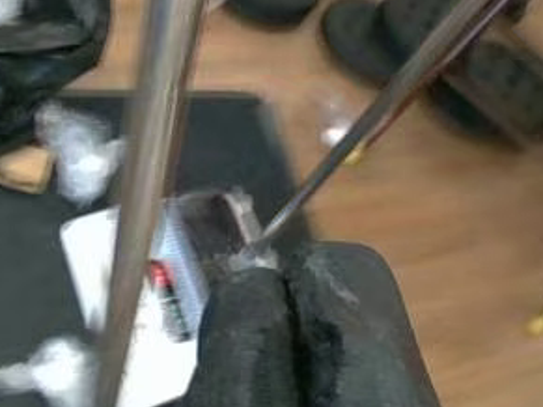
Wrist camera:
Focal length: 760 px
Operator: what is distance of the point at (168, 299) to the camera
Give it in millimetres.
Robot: 895 millimetres
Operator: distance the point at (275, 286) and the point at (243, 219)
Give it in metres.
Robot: 0.850 metres
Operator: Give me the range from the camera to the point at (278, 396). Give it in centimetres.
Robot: 7.4 centimetres
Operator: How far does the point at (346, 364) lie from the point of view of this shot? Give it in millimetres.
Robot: 74 millimetres
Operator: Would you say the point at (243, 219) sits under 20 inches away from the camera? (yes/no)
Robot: no
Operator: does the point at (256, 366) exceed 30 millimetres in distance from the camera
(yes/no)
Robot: yes
